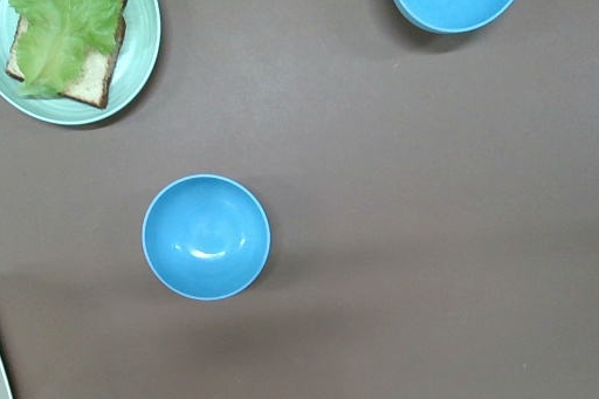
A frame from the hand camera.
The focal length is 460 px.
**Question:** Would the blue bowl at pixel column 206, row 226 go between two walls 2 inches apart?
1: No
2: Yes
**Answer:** 1: No

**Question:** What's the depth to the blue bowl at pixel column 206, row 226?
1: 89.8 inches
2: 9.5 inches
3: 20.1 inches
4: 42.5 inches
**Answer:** 3: 20.1 inches

